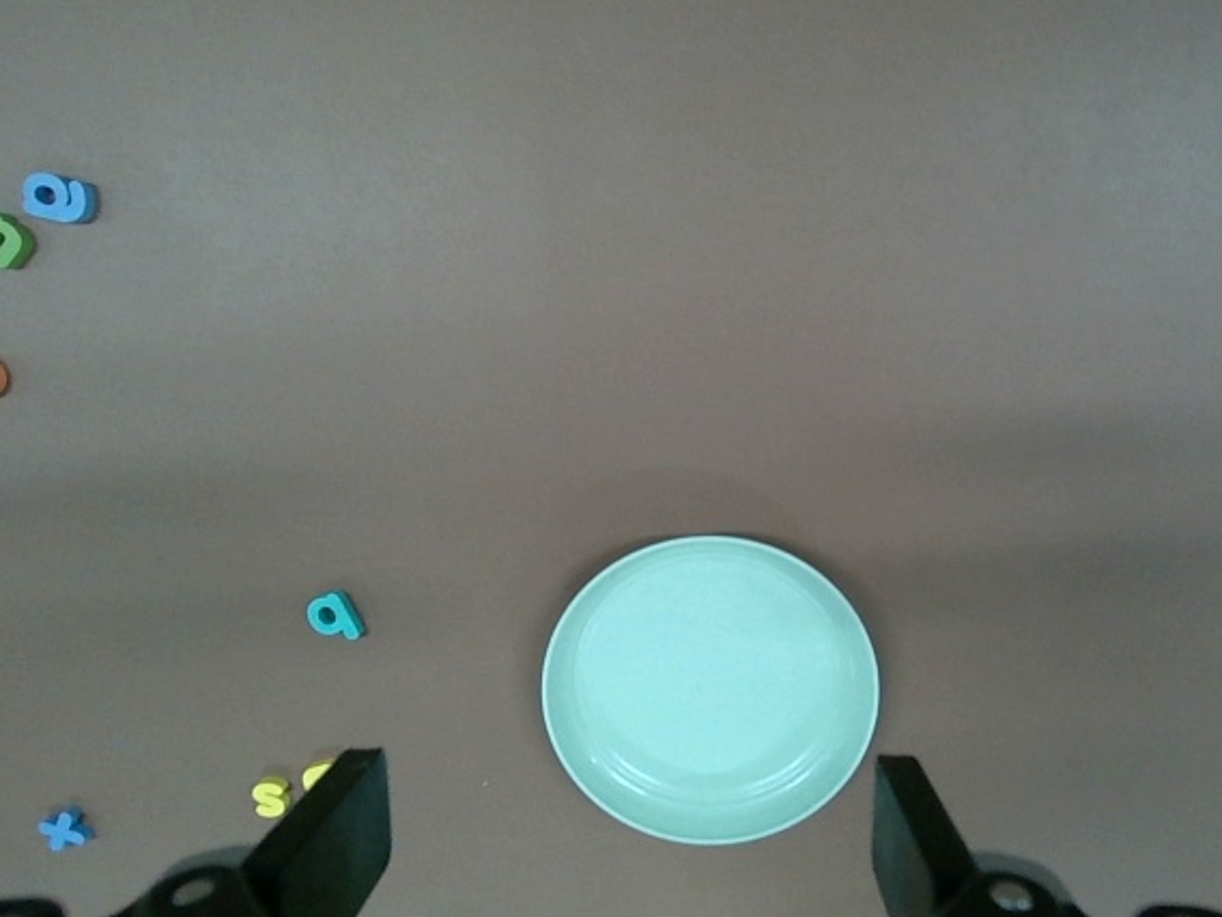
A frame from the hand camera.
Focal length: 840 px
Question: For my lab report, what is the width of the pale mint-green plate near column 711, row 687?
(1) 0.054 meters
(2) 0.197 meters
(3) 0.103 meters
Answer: 2

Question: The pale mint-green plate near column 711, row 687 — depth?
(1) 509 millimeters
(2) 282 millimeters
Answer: 1

